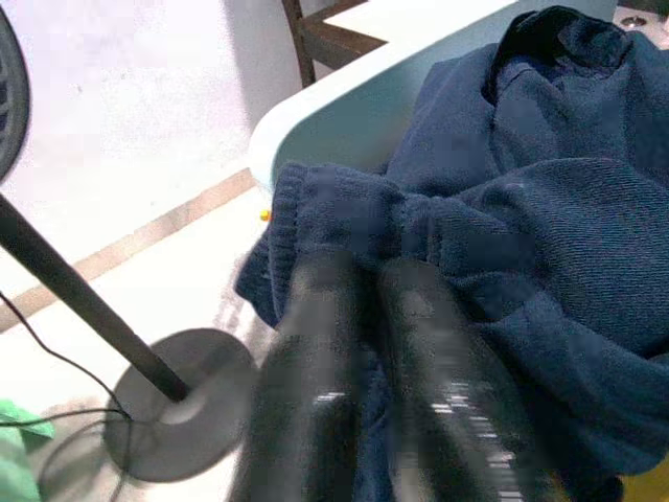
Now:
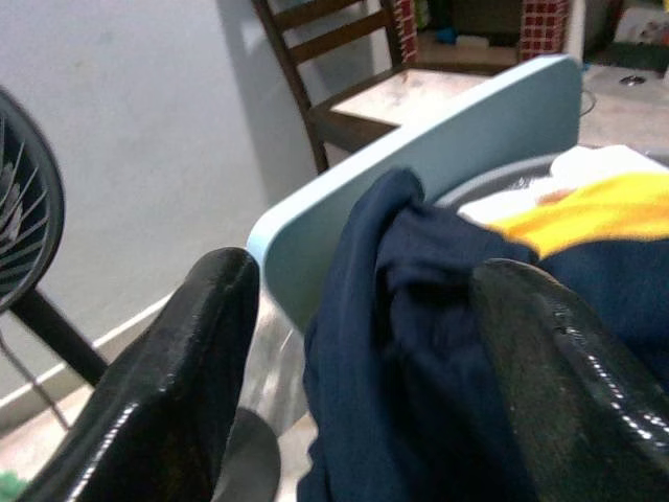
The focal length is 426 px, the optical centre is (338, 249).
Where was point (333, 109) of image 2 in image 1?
[327, 21]
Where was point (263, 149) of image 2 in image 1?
[246, 62]
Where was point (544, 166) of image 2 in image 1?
hidden
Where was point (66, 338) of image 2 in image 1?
[35, 248]
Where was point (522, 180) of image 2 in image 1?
hidden
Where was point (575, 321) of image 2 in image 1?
on the gripper
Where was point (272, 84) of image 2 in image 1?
out of view
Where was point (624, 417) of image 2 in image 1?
on the gripper
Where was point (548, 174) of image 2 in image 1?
hidden
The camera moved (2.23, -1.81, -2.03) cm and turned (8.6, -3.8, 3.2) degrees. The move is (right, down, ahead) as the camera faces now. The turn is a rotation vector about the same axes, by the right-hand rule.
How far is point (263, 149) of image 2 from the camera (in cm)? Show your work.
Same point in image 1: (246, 62)
Lens distortion: small
Corrected for the turn = (246, 62) rotated by (-8.6, 3.8, -3.2) degrees = (271, 140)
Shift in y = 140 - 149 = -9 px, too small to triangulate
Depth ≈ 106.6 cm
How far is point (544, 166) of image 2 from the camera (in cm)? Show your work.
Same point in image 1: hidden, so can't triangulate
Depth ≈ 33.4 cm
